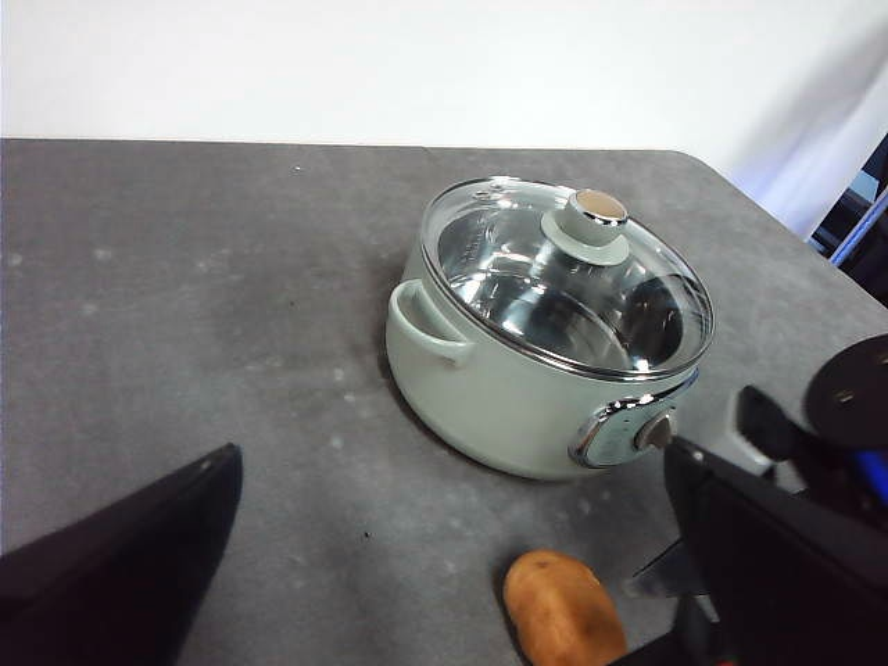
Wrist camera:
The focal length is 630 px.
the orange-brown potato at 562,611 forward separation from fingertips along the approach axis (meters): 0.18
the orange-brown potato at 562,611 left or right of hand: right
Aim at the orange-brown potato at 562,611 image vertical direction: down
